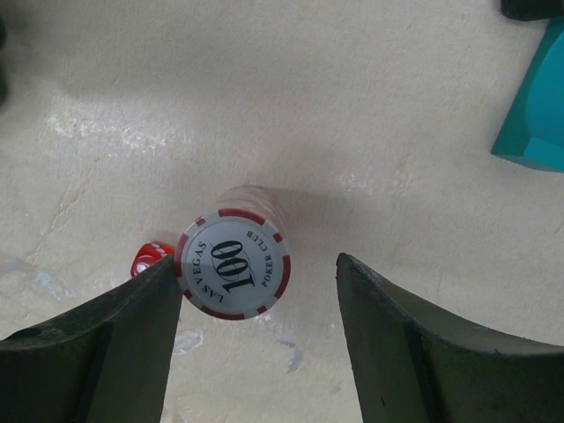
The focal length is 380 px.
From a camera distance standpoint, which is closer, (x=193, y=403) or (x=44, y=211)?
(x=44, y=211)

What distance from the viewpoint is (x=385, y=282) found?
0.11m

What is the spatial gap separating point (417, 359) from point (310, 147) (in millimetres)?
128

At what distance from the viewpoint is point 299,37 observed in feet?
0.59

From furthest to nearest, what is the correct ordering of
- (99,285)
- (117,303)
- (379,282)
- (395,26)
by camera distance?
1. (99,285)
2. (395,26)
3. (379,282)
4. (117,303)

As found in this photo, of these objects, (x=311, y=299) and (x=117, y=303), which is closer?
(x=117, y=303)

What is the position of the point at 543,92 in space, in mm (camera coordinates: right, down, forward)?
(115, -52, 173)

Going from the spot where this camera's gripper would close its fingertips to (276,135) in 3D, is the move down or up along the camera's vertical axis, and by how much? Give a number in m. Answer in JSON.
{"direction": "up", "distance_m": 0.065}

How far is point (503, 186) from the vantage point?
0.19 metres

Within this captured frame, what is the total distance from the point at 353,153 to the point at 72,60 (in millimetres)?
144

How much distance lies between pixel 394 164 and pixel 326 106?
0.144 ft

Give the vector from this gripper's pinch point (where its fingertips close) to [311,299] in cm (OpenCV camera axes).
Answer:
(2.5, 1.8, 5.5)

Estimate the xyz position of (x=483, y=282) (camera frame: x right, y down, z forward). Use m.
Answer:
(0.104, 0.037, 0.202)

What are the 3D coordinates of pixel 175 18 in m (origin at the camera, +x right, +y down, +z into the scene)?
(-0.050, -0.091, 0.178)

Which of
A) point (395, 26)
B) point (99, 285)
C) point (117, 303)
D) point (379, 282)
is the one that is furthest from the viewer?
point (99, 285)

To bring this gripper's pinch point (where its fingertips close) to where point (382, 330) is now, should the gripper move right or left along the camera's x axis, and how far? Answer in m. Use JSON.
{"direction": "right", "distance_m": 0.035}

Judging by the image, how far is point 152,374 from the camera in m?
0.10

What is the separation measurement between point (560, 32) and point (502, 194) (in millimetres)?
73

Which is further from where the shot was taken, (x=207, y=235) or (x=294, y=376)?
(x=294, y=376)

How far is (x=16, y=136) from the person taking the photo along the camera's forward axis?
0.611ft

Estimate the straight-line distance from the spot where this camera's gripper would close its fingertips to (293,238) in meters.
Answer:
0.05

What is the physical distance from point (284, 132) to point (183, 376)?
145 millimetres

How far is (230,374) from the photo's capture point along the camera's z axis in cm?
21.0

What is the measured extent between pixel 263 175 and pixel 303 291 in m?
0.06

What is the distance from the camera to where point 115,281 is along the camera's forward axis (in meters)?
0.20

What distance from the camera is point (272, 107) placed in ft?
0.61

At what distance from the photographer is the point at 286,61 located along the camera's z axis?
0.18m
